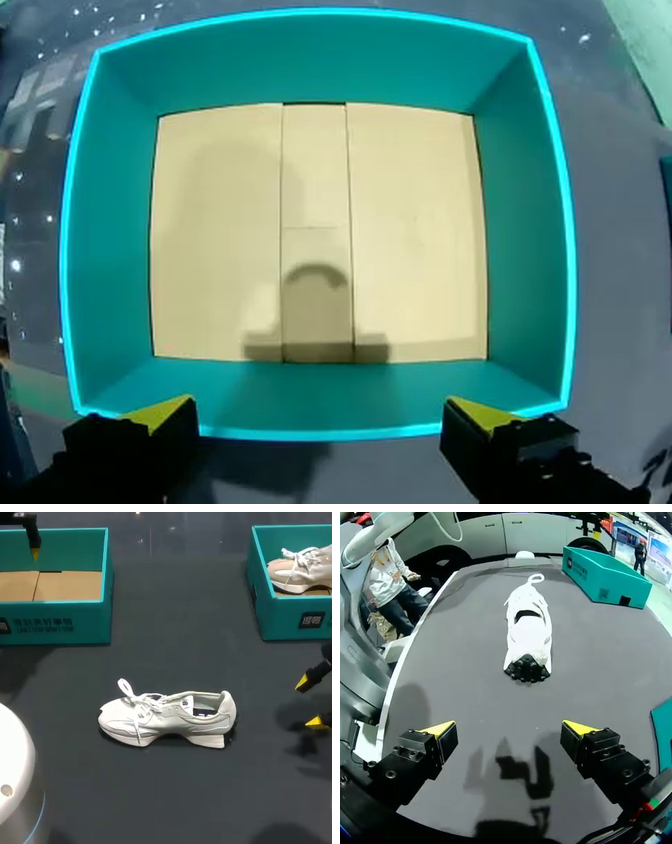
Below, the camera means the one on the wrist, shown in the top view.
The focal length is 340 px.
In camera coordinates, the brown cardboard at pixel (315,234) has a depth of 32.8 cm.
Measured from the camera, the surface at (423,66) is 27.0 cm away.
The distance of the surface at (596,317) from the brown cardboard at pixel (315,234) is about 37.0 cm.
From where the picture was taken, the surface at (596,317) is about 33.9 cm away.
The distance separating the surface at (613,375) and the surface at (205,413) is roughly 50.1 cm.
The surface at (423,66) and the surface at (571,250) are 20.0 cm apart.
